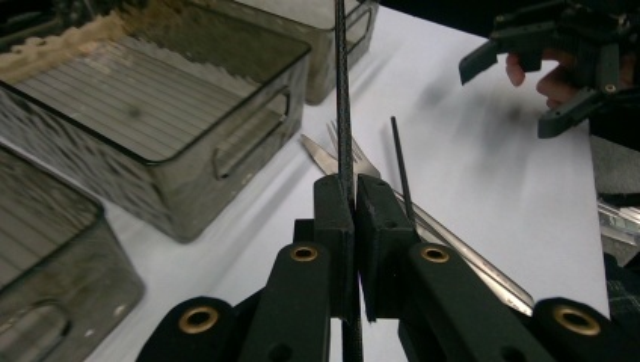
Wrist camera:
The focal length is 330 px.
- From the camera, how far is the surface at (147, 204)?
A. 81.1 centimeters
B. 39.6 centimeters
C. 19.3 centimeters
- C. 19.3 centimeters
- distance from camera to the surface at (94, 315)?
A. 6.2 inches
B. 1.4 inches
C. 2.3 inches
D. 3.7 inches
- A. 6.2 inches
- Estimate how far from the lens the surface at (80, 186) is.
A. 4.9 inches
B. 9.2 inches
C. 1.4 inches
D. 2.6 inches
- B. 9.2 inches
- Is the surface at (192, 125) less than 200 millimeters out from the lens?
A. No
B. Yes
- A. No
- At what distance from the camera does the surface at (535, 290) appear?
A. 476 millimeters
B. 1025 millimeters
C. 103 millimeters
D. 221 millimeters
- D. 221 millimeters
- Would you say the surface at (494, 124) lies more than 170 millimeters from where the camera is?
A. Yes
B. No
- A. Yes
